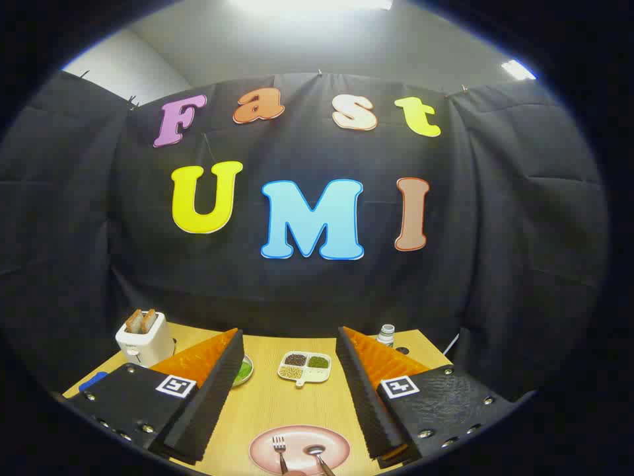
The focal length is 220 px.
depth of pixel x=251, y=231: 28.5 inches
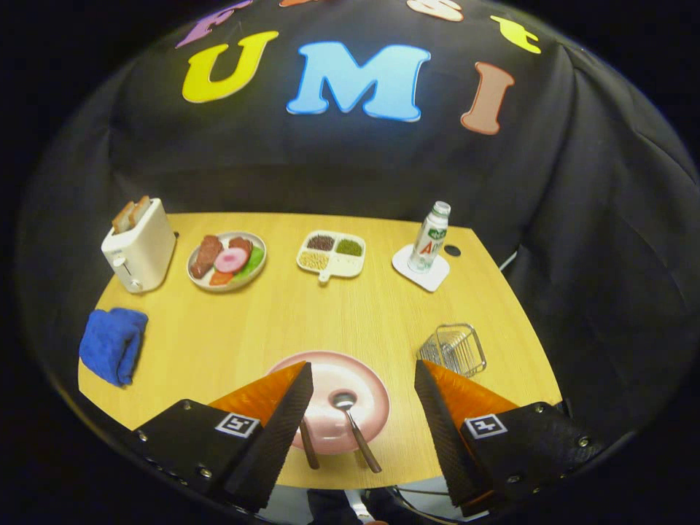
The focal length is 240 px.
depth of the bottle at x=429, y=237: 19.9 inches
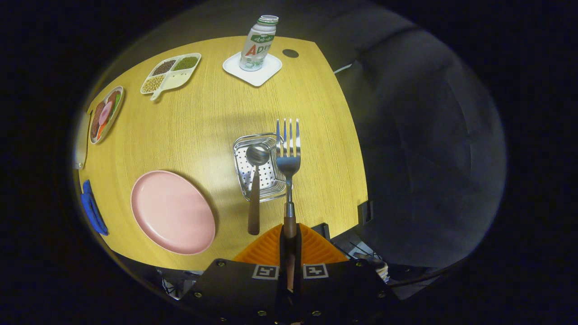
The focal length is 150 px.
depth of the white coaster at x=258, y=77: 11.5 inches
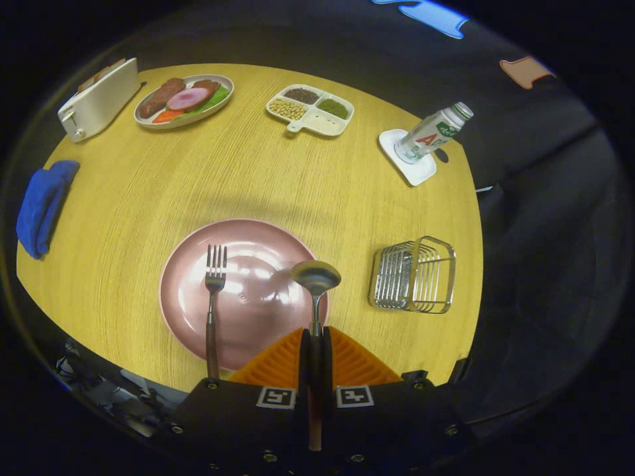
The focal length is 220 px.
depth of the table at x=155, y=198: 9.4 inches
